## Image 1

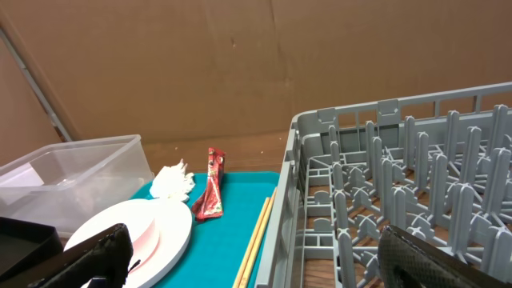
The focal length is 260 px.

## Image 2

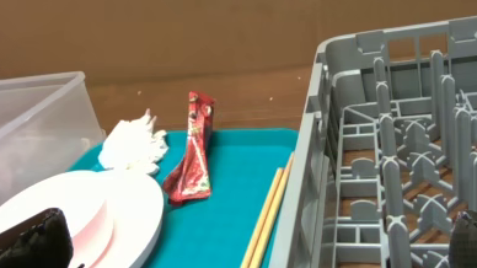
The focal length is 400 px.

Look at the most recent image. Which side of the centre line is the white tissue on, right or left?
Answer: left
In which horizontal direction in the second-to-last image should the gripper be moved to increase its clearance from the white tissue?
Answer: right
